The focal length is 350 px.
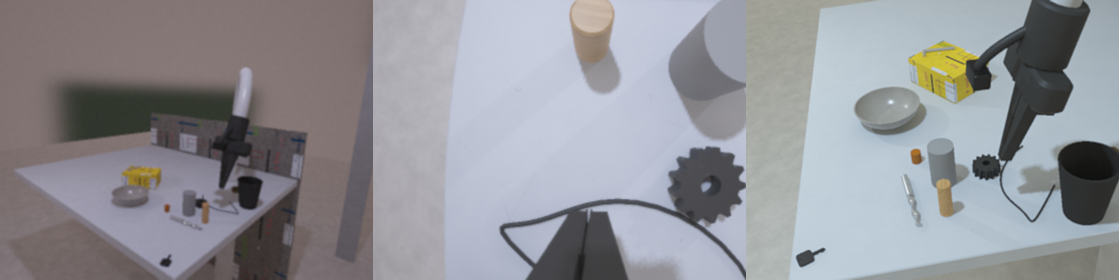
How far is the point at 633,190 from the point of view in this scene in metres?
0.221

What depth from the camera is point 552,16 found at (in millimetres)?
225

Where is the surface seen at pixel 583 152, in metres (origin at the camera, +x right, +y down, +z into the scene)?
(0.015, 0.008, 0.224)

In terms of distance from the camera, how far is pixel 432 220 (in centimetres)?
97.3

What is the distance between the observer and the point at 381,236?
3.248ft

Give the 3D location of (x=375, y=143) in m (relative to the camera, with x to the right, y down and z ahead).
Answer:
(-0.569, 0.019, 0.989)

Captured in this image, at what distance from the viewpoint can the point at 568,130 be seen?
22.5cm

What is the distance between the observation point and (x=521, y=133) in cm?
22.7

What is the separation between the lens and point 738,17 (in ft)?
0.461

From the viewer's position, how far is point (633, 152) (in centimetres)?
22.1

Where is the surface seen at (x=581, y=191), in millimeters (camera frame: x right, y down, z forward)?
(14, 33, 224)

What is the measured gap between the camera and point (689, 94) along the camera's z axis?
0.206 meters
